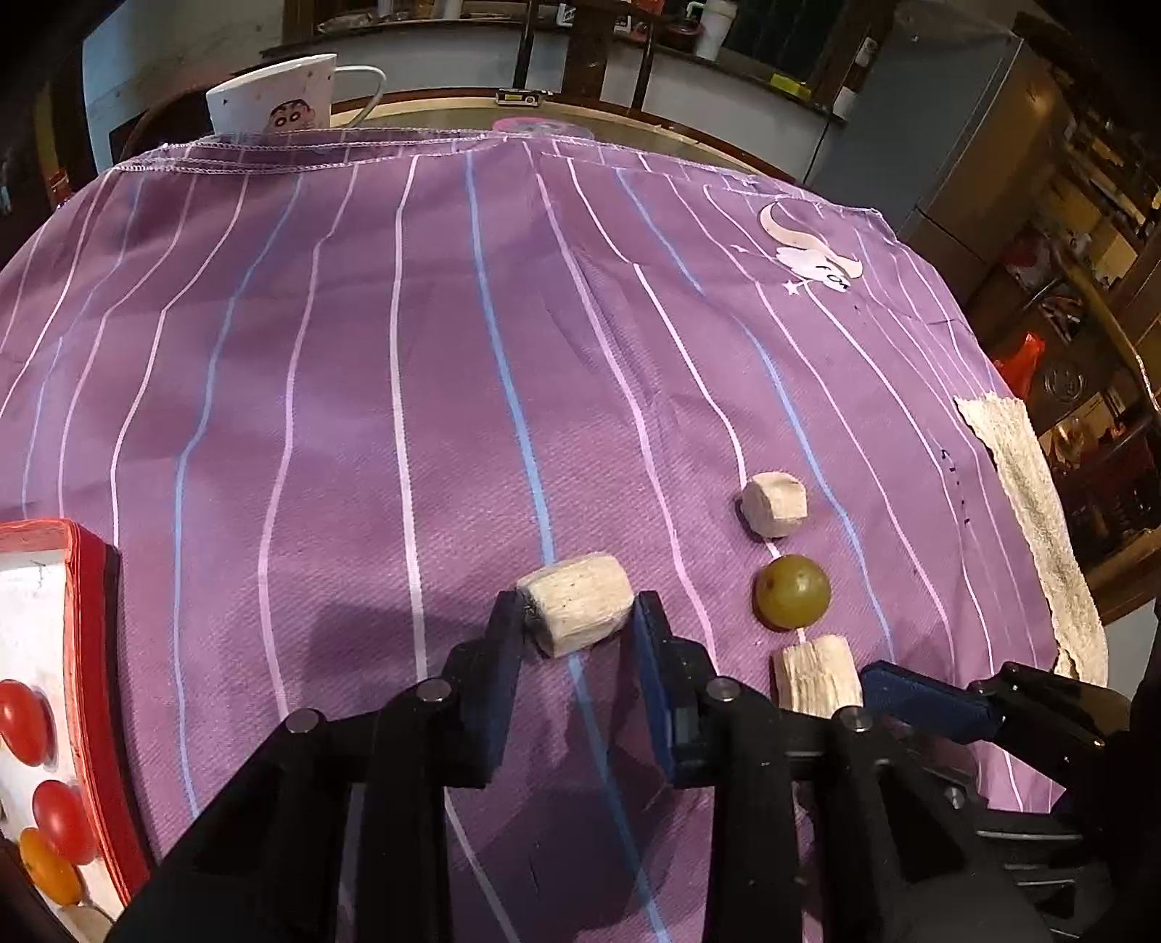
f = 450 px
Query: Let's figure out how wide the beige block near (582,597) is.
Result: approximately 0.028 meters
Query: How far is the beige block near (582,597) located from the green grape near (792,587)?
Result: approximately 0.070 meters
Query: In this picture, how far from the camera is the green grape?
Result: approximately 0.130 meters
